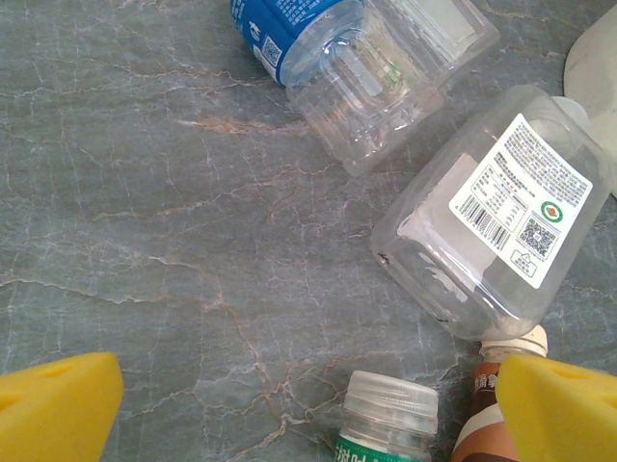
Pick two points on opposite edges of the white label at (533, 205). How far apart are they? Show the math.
Actual size ≈ 5.8 cm
Edge pixels: (480, 164), (567, 232)
Size in pixels = √((567 - 480)² + (232 - 164)²) = 110 px
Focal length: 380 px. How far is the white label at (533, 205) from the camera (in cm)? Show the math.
Depth = focal length × actual size / size in pixels = 380 × 5.8 / 110 = 20.0 cm
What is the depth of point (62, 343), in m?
0.17
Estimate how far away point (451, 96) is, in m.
0.28
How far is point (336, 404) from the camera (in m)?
0.19
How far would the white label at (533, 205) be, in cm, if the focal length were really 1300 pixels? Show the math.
Depth = focal length × actual size / size in pixels = 1300 × 5.8 / 110 = 68.5 cm
